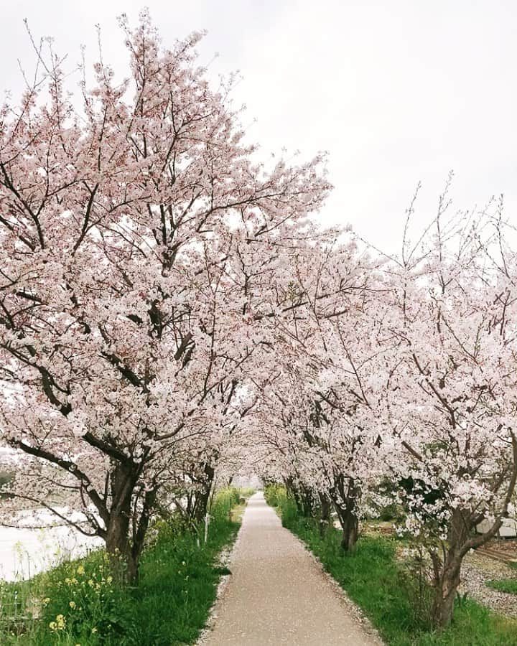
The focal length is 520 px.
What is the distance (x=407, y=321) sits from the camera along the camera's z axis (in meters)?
5.68

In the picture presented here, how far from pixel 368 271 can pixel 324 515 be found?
28.0 feet

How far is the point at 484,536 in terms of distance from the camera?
5.03 m

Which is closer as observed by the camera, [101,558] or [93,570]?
[93,570]

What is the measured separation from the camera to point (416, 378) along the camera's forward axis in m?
5.53

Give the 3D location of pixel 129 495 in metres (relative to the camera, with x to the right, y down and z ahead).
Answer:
(-1.63, 2.18, 6.55)

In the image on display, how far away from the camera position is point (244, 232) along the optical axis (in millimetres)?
7062

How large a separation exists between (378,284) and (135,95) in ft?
13.9

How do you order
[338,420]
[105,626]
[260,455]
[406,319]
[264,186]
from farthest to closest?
[260,455], [338,420], [264,186], [406,319], [105,626]

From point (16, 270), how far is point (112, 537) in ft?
11.7

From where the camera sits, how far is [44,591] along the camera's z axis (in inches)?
217

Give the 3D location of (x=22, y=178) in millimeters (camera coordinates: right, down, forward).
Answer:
(-2417, -1483, 5316)

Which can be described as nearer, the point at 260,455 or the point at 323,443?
the point at 323,443

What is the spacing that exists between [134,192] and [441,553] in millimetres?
8256

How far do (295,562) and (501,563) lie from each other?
530cm

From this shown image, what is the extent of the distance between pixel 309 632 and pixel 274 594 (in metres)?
2.20

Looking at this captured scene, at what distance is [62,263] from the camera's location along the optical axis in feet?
17.0

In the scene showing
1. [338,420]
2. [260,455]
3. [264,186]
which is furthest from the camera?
[260,455]

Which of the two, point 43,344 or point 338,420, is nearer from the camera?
point 43,344

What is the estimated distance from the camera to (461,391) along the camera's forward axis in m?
5.29

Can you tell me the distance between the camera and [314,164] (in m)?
7.02

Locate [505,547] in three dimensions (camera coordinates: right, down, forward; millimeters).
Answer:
(7091, 6451, 14914)

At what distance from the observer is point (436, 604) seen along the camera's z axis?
18.1ft
